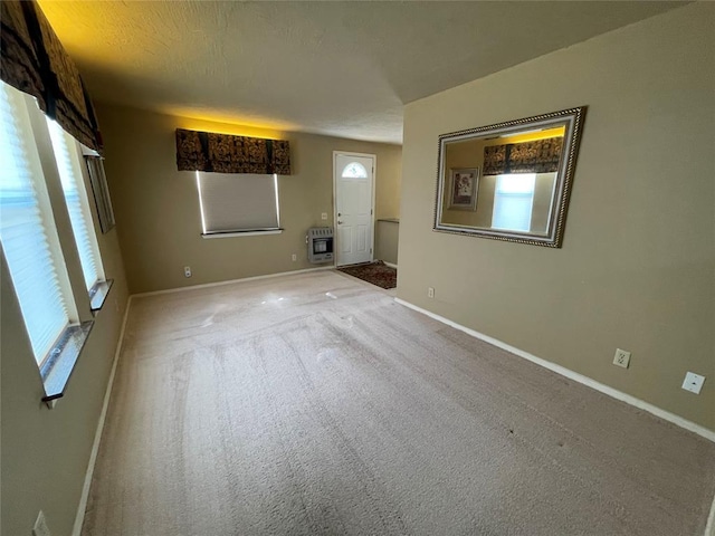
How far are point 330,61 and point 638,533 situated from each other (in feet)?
10.0

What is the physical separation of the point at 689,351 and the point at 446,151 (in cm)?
222

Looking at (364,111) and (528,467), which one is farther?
(364,111)

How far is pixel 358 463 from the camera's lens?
56.6 inches

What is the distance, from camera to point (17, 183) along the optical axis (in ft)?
3.92

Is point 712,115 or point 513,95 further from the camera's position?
point 513,95

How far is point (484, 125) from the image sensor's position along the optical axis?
2.41 m

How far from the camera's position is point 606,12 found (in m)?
1.52

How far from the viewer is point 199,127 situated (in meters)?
3.78

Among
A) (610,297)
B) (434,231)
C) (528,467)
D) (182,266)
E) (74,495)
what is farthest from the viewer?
(182,266)

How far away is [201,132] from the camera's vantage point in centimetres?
370

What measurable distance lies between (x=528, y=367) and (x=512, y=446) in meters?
0.89

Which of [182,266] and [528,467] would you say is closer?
[528,467]

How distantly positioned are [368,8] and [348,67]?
2.36ft

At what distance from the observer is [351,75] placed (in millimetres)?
2291

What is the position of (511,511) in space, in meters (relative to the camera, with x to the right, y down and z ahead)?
(0.67, 1.06, 1.23)

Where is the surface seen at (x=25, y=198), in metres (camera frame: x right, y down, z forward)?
(-1.46, -0.31, 1.24)

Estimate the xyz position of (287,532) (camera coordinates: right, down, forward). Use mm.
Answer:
(-283, 1071, 1149)

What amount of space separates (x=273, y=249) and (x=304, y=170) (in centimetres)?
141

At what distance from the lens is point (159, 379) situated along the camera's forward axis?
2.07 metres

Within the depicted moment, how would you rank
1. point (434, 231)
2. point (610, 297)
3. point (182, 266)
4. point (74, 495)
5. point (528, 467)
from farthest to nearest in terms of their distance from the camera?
point (182, 266) → point (434, 231) → point (610, 297) → point (528, 467) → point (74, 495)

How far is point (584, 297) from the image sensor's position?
2.00m

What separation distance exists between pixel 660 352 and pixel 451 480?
1532mm
